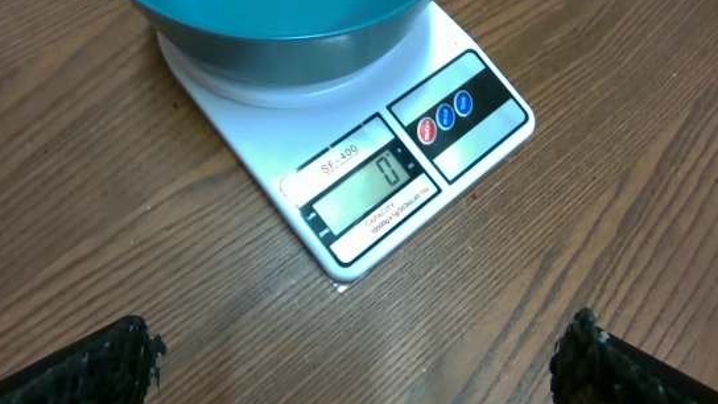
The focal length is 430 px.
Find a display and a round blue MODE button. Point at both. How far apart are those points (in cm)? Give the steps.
Display: at (380, 176), depth ≈ 22.7 cm
Round blue MODE button: at (445, 115), depth ≈ 24.2 cm
Difference across the image ≈ 5.1 cm
Depth difference = 24.2 - 22.7 = 1.5 cm
Distance = √(difference across the image² + depth difference²) = √(5.1² + 1.5²) = 5.3 cm
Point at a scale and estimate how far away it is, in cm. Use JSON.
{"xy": [366, 147], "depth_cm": 23.0}
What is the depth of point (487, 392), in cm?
21.4
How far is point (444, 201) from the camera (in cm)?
23.0
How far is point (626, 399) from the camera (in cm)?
7.5
